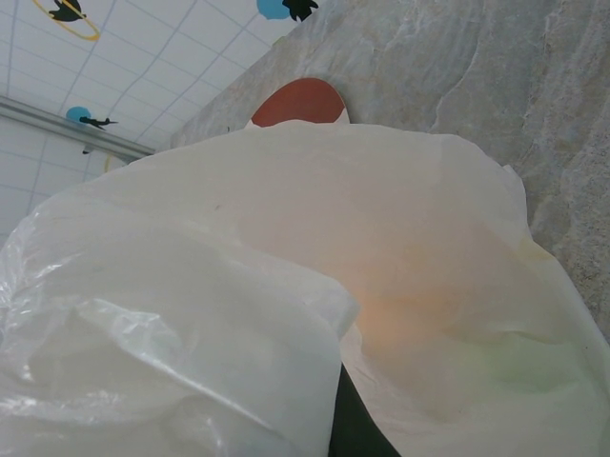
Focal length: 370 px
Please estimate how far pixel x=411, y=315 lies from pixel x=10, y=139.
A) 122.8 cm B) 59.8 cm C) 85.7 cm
C
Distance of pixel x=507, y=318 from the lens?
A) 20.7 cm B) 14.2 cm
A
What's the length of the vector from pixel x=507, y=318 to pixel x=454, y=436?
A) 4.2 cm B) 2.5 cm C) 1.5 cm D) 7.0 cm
D
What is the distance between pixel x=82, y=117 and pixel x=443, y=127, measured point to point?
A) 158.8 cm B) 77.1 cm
B
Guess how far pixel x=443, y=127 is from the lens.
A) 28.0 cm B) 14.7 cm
A
